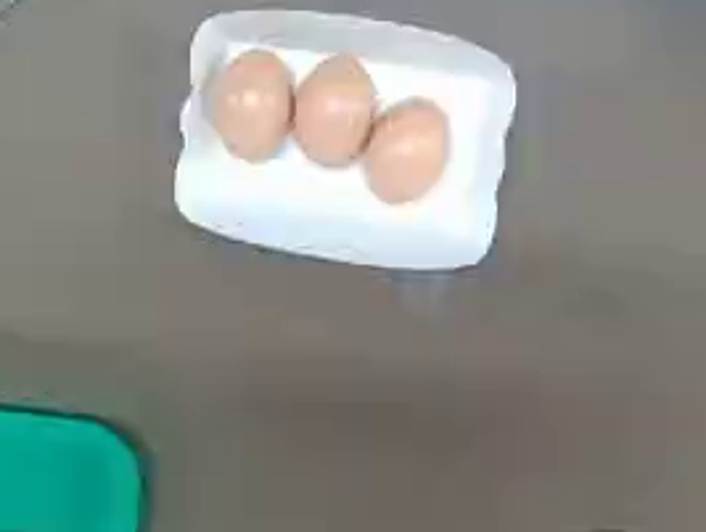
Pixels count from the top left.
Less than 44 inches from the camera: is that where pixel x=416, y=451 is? yep
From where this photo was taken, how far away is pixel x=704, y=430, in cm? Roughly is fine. approximately 60 centimeters
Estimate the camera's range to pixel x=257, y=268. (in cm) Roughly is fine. approximately 59 centimeters
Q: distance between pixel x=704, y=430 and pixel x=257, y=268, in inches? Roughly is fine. approximately 11 inches
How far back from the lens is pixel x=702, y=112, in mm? approximately 562 millimeters
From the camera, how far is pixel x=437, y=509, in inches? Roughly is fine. approximately 24 inches
